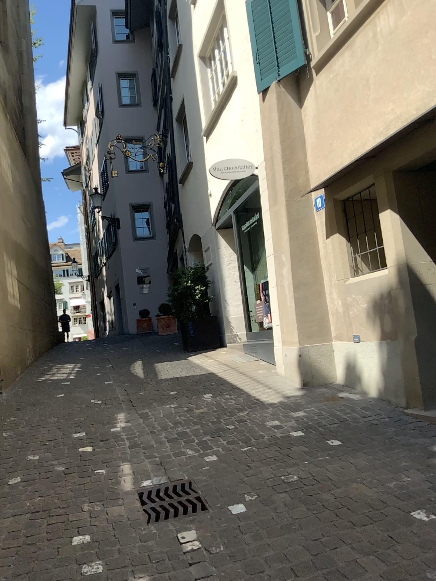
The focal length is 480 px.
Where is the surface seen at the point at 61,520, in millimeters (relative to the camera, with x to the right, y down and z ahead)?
(-917, 1345, 2818)

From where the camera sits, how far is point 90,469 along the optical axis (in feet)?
11.6

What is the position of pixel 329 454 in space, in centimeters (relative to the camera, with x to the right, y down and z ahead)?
(78, 117, 344)

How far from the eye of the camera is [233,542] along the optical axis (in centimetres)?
248

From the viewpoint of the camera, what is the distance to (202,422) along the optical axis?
445 cm

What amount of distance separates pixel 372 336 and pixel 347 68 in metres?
2.71

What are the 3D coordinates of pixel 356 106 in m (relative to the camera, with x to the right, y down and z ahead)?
(1.34, -1.77, 4.70)

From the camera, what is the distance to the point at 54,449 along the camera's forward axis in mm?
4004

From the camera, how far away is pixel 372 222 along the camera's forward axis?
15.7 feet

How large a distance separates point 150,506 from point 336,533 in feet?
3.70

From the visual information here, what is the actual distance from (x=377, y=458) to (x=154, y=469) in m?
1.55

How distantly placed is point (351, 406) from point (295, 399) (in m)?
0.65

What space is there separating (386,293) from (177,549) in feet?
9.76

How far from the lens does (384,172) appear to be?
4.48m

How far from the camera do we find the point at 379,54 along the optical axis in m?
4.37

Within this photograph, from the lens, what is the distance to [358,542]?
7.68 ft

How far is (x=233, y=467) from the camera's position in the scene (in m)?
3.39
